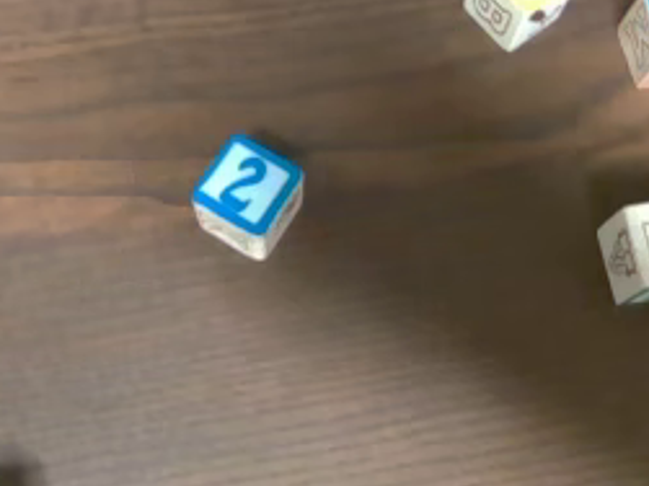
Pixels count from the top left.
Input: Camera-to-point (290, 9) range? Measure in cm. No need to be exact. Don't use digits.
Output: Thirty-five centimetres
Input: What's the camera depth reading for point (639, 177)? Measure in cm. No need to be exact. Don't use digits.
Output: Thirty-three centimetres
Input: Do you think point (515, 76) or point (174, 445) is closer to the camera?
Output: Point (174, 445)
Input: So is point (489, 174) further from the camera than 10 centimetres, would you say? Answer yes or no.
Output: Yes
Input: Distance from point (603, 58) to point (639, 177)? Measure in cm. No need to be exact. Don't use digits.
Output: Five centimetres
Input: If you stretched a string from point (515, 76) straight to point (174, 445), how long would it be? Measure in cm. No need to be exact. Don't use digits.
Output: Twenty centimetres
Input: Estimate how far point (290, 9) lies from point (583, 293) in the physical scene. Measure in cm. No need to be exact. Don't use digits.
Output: Seventeen centimetres
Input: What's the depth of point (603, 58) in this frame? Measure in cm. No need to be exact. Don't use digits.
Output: Thirty-five centimetres
